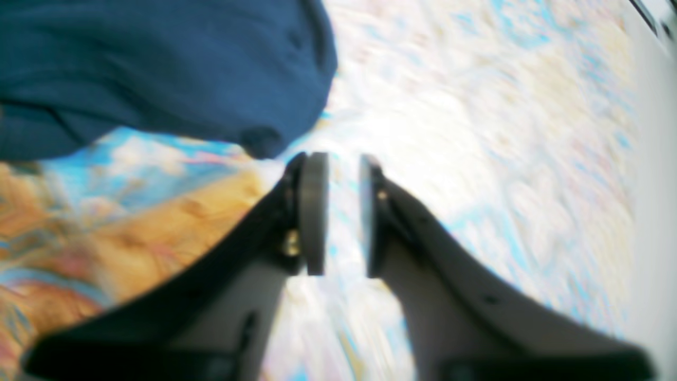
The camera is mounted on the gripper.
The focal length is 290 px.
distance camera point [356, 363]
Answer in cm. 18.0 centimetres.
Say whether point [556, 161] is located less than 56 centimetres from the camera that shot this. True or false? True.
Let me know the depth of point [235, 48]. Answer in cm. 14.9 centimetres.
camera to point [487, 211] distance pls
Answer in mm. 240 millimetres.
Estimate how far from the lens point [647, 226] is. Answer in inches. 13.2 inches.
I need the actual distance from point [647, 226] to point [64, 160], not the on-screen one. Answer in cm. 53.5 centimetres.
